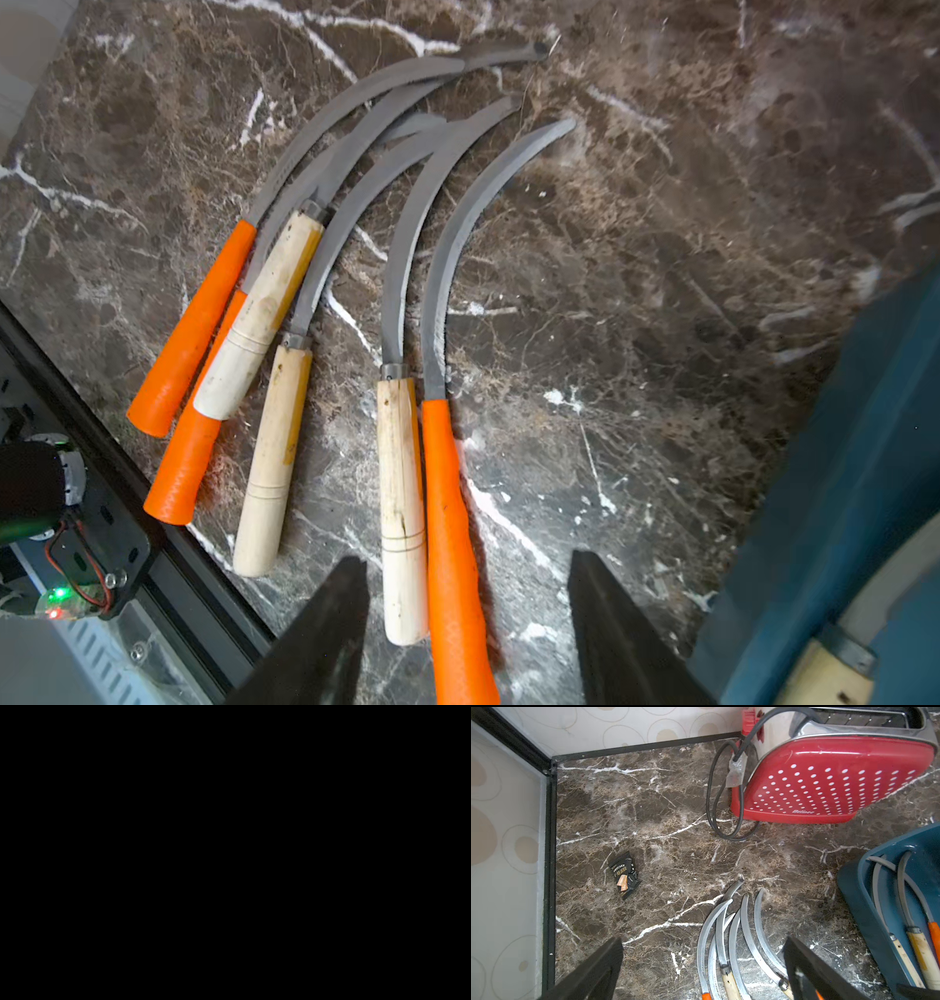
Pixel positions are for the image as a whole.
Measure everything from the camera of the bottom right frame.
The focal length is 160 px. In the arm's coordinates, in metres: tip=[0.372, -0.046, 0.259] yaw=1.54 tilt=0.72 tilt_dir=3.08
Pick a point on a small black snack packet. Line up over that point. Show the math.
Small black snack packet: at (624, 876)
Where the gripper would land: (700, 911)
Error right in the picture ≈ -0.153 m
Error up in the picture ≈ 0.066 m
Picture right, in the arm's axes = (cos(yaw), sin(yaw)) = (cos(1.54), sin(1.54)) = (0.031, 1.000)
Picture up, in the arm's axes = (-sin(yaw), cos(yaw)) = (-1.000, 0.031)
Move = error right * picture right + error up * picture up = -0.153 * (0.031, 1.000) + 0.066 * (-1.000, 0.031) = (-0.071, -0.151) m
New position = tip + move = (0.372, -0.046) + (-0.071, -0.151) = (0.301, -0.197) m
Length of the move = sqrt((-0.071)^2 + (-0.151)^2) = 0.167 m
Lined up to begin with (within 0.02 m)? 0.167 >= 0.02, so no
